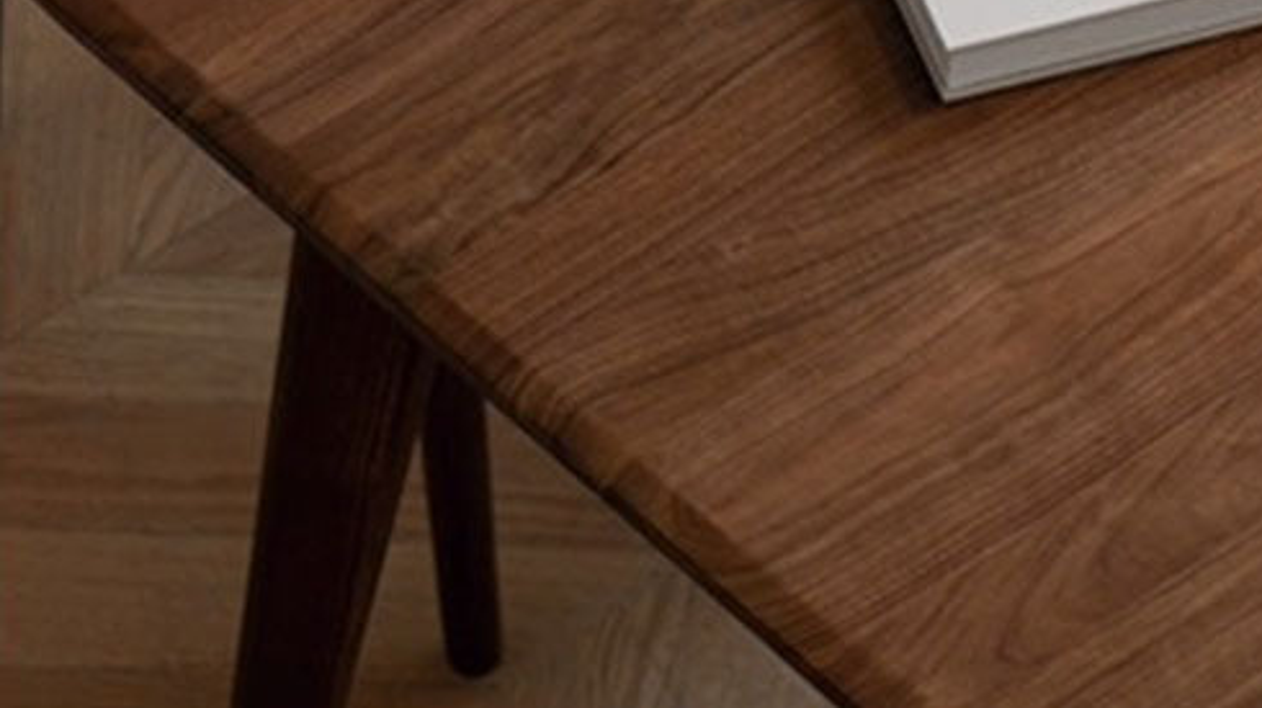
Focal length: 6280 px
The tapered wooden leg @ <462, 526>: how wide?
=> roughly 0.03 meters
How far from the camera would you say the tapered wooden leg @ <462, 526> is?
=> roughly 3.39 meters
